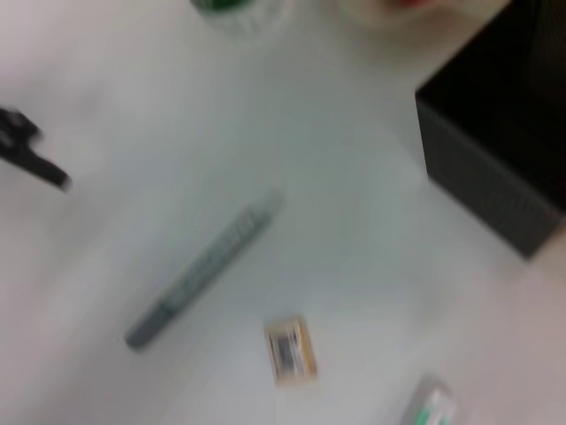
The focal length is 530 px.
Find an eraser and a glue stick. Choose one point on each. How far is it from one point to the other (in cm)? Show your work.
Eraser: at (291, 351), depth ~ 29.4 cm
Glue stick: at (431, 407), depth ~ 27.3 cm
Gap in the image plane ~ 7.4 cm
Depth gap = 29.4 - 27.3 = 2.1 cm
Straight-line distance = sqrt(gap in the image plane**2 + depth gap**2) = sqrt(7.4**2 + 2.1**2) = 7.7 cm
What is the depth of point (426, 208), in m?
0.30
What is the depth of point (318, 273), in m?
0.31
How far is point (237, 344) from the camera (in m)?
0.31
